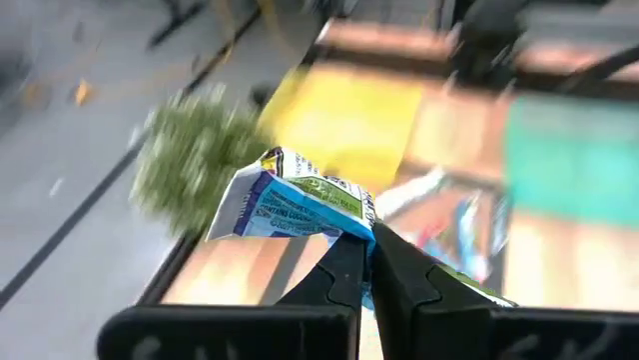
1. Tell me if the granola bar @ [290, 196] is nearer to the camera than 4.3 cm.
nope
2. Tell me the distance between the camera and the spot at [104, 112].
It's about 192.0 cm away.
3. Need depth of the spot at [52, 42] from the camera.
That's 246.3 cm.
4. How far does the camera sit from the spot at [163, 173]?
Close to 33.8 cm.
